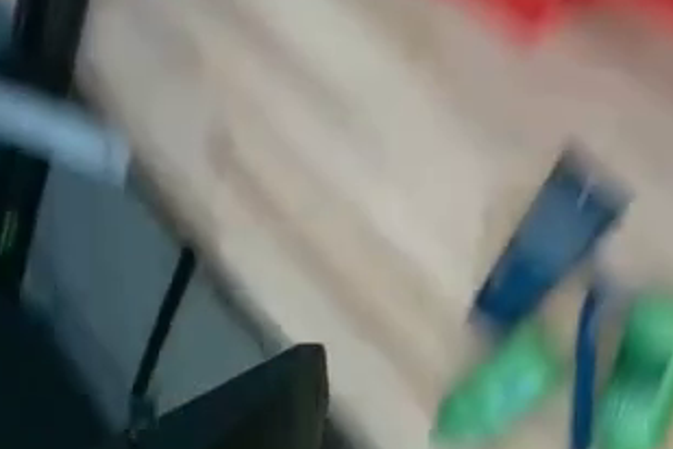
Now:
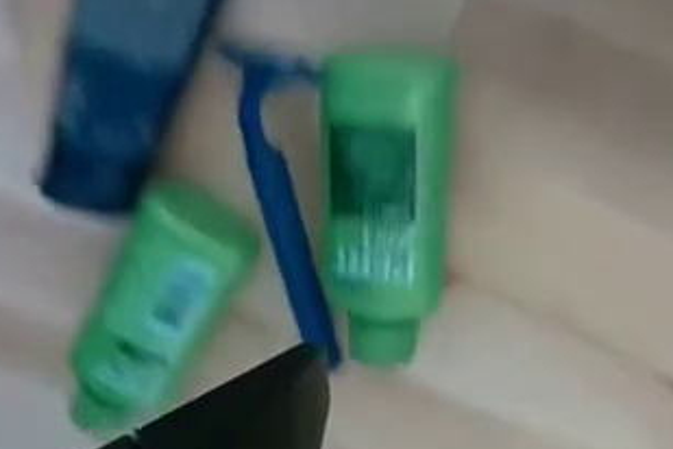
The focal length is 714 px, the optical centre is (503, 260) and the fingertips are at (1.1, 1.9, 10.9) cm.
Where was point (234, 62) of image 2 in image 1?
[587, 279]
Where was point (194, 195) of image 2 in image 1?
[541, 335]
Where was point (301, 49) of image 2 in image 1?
[626, 282]
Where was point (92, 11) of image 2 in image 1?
[526, 233]
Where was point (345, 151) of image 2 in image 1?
[633, 343]
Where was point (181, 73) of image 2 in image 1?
[558, 276]
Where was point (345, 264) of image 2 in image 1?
[610, 403]
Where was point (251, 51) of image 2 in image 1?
[596, 282]
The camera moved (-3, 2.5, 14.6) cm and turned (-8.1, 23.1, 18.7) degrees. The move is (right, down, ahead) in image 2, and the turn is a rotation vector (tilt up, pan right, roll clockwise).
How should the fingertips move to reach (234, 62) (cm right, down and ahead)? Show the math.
Match in image 1: (587, 279)
Lens distortion: small
With the camera's turn undone = (587, 279) rotated by (8.1, -23.1, -18.7) degrees = (282, 196)
Disparity in y = 196 - 62 = 134 px
Pixels from centre = 196 - 260 = -64 px
Depth = (focal length × move down - pixels from centre × move ahead) / disparity = (714 × 2.5 - (-64) × 14.6) / 134 = (1785 - (-934.4)) / 134 = 2719.4 / 134 = 20.3 cm
Right of the camera = (x - centre x) × depth / focal length = (234 - 503) × 20.3 / 714 = -7.6 cm
Down from the camera = (y - centre y) × depth / focal length = (62 - 260) × 20.3 / 714 = -5.6 cm
From the fingertips = (right, down, depth) - fingertips = (-7.6, -5.6, 20.3) - (1.1, 1.9, 10.9) = (-8.7, -7.5, 9.4) cm
Between the fingers? no
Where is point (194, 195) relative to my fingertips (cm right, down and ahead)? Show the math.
Match in image 1: (541, 335)
Lens distortion: small
With the camera's turn undone = (541, 335) rotated by (8.1, -23.1, -18.7) degrees = (255, 268)
Disparity in y = 268 - 195 = 73 px
Pixels from centre = 268 - 260 = 8 px
Depth = (focal length × move down - pixels from centre × move ahead) / disparity = (714 × 2.5 - 8 × 14.6) / 73 = (1785 - 116.8) / 73 = 1668.2 / 73 = 22.9 cm
Right of the camera = (x - centre x) × depth / focal length = (194 - 503) × 22.9 / 714 = -9.9 cm
Down from the camera = (y - centre y) × depth / focal length = (195 - 260) × 22.9 / 714 = -2.1 cm
From the fingertips = (right, down, depth) - fingertips = (-9.9, -2.1, 22.9) - (1.1, 1.9, 10.9) = (-11.0, -4.0, 12.0) cm
Between the fingers? no
